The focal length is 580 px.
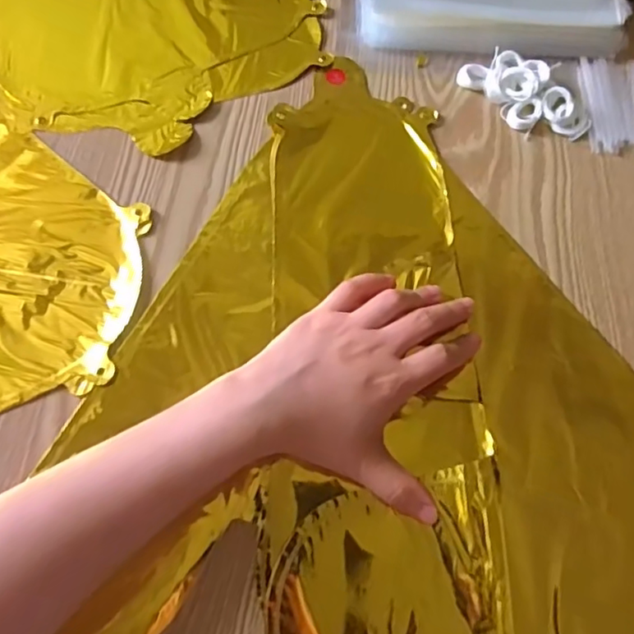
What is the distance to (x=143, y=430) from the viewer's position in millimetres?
313

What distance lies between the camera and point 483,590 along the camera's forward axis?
1.093 ft

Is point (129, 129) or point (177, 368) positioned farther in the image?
point (129, 129)

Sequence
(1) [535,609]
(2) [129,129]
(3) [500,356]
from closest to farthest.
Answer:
(1) [535,609] < (3) [500,356] < (2) [129,129]

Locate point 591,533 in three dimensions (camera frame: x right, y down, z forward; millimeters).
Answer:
(156, 118, 348)

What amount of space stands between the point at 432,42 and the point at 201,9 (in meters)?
0.195

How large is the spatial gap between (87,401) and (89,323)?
0.052 meters

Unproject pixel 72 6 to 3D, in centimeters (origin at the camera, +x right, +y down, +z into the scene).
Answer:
(-20.5, -26.2, 45.6)

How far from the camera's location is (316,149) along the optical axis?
41.6 centimetres

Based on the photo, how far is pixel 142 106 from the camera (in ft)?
1.400

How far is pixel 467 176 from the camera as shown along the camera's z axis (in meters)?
0.411

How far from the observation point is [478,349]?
0.373 metres

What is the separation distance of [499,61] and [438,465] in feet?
1.014

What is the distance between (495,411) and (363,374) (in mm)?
91

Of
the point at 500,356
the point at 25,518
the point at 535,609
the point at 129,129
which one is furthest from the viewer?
the point at 129,129

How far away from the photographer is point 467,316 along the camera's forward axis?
1.216 feet

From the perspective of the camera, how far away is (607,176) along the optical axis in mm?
414

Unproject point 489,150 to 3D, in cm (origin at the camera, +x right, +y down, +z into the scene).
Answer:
(13.1, -12.7, 41.9)

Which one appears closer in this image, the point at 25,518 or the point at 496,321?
the point at 25,518

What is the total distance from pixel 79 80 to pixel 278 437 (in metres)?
0.315

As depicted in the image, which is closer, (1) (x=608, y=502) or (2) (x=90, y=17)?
(1) (x=608, y=502)

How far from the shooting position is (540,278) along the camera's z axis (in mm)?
388

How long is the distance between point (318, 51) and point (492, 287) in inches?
9.22
